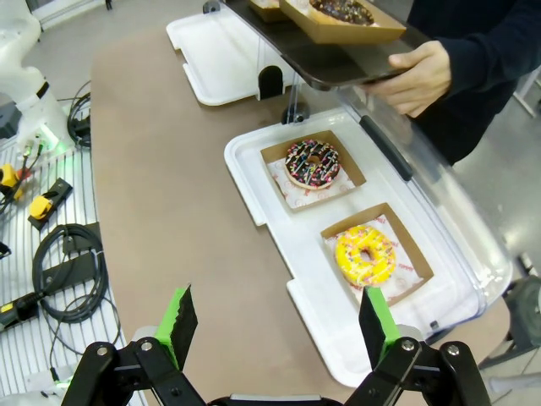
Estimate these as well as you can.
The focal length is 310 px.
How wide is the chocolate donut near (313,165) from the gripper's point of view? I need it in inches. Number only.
3.5
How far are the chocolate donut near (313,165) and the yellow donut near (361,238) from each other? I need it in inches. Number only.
5.9
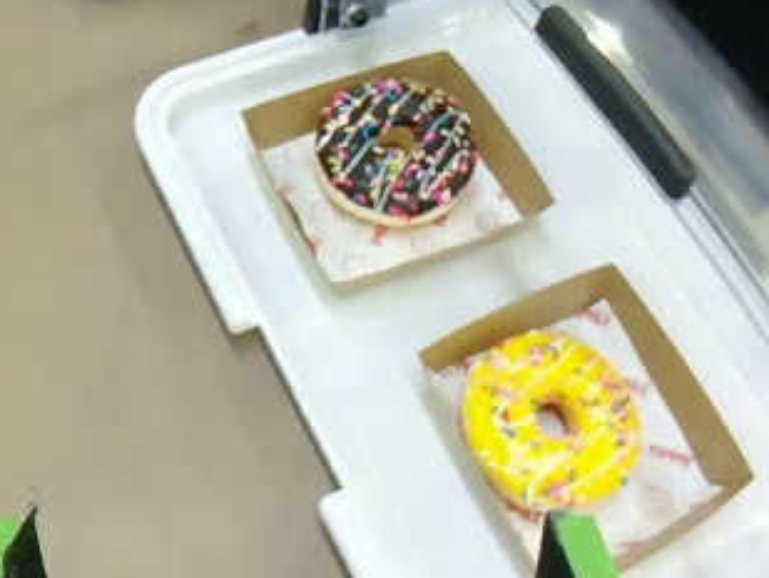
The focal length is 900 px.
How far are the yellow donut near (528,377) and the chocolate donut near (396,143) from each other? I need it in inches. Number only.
6.2
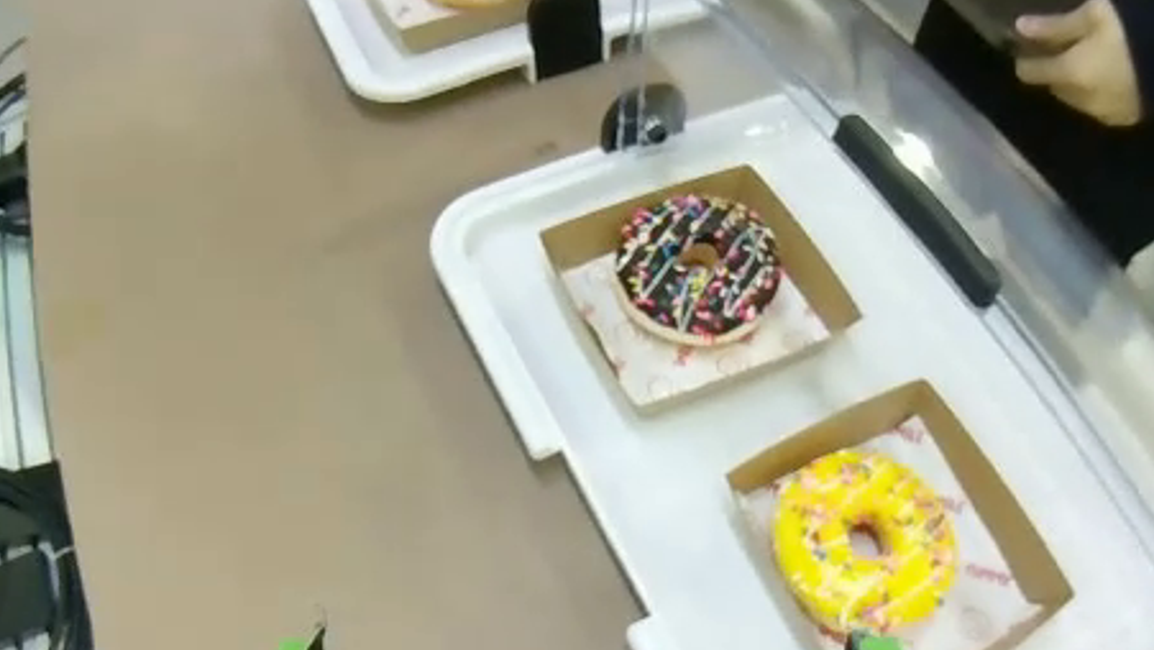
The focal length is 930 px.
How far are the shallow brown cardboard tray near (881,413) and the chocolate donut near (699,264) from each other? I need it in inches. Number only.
5.3
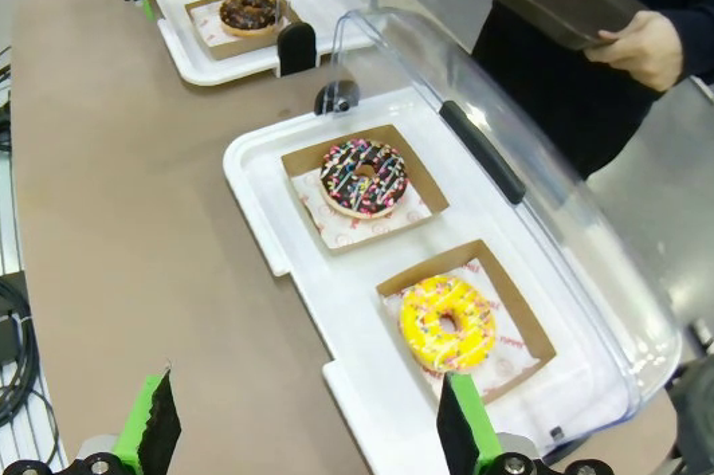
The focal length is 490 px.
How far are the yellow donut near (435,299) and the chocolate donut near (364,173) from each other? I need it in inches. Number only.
6.1
